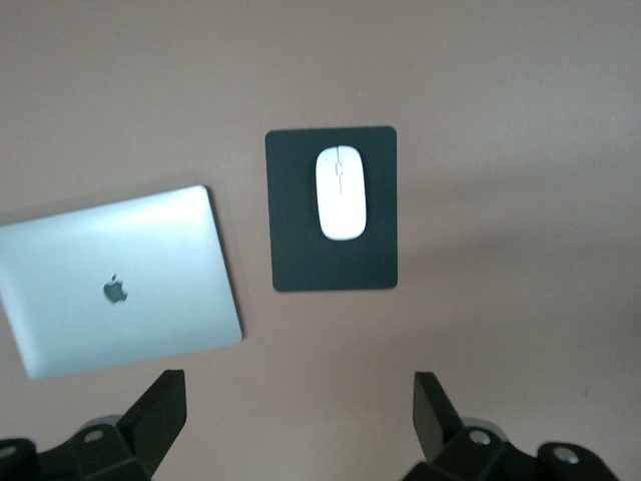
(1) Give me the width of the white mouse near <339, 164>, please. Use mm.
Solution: roughly 58mm
